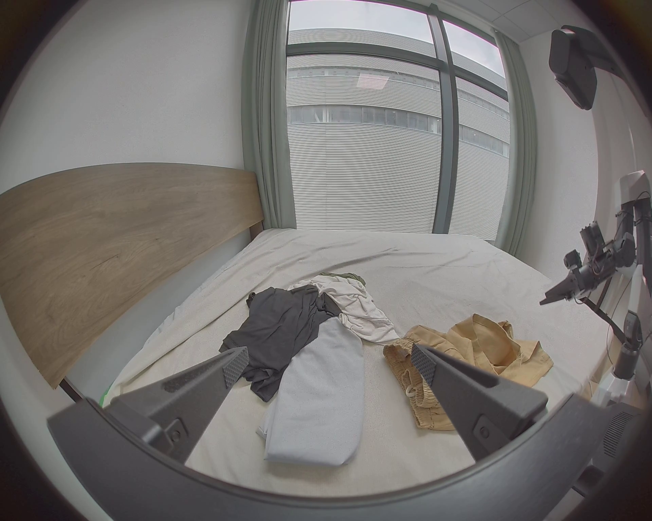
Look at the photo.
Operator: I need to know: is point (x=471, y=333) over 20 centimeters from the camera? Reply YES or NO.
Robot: YES
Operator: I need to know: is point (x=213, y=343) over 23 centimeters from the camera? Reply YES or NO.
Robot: YES
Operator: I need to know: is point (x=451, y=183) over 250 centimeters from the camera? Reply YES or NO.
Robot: NO
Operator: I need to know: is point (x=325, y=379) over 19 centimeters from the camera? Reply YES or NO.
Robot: YES
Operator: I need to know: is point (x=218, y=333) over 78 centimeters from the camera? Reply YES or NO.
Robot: NO
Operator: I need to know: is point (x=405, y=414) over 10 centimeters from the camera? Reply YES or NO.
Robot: YES
